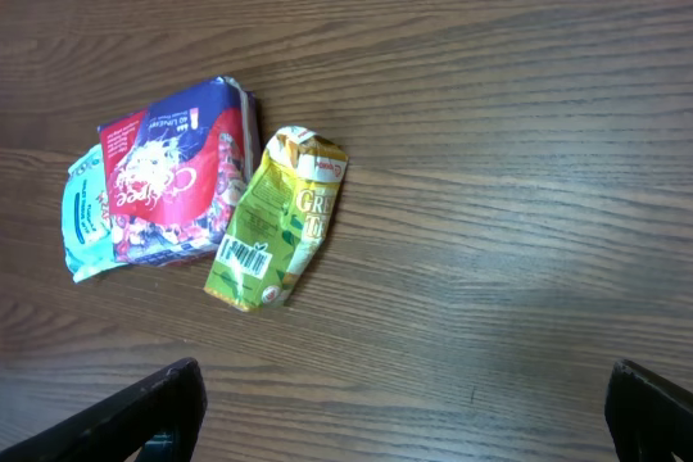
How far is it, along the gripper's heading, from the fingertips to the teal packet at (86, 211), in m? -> 0.262 meters
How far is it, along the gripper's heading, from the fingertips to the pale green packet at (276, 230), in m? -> 0.199 meters
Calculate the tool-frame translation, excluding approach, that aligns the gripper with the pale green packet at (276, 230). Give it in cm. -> left: 9.2 centimeters; down: 5.4 centimeters
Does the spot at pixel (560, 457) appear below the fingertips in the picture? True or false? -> true
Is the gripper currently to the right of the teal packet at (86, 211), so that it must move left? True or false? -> true
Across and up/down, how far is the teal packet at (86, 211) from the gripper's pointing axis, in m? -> left: 0.279 meters; down: 0.065 meters
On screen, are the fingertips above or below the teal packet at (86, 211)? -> below
